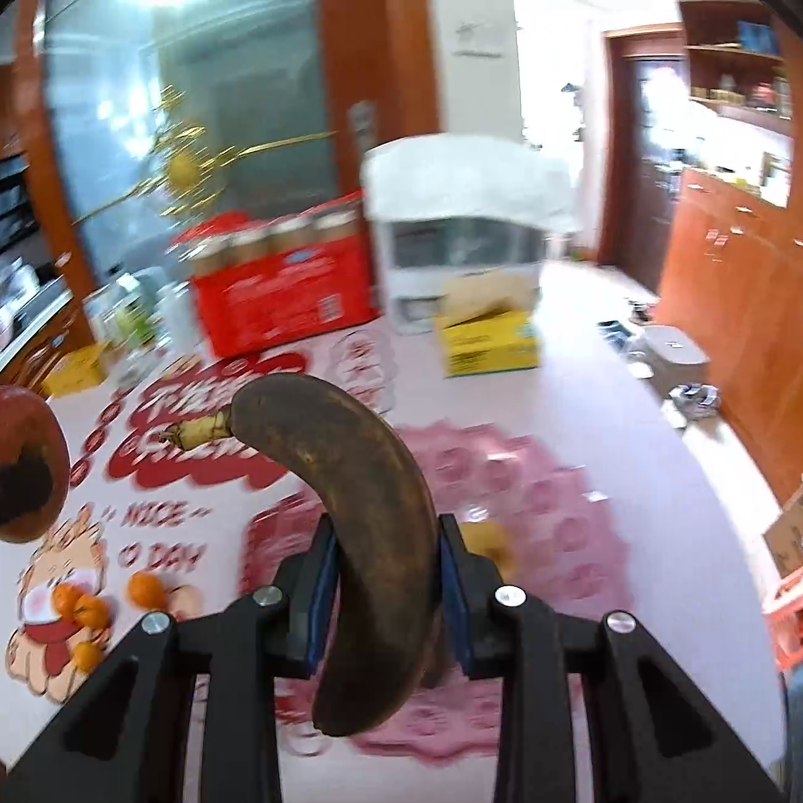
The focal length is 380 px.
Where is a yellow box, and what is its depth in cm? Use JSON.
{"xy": [503, 341], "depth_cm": 46.6}
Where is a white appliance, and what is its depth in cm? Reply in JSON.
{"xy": [452, 204], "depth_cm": 41.6}
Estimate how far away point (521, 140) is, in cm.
50.0
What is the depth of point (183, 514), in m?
0.374
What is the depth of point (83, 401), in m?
0.571
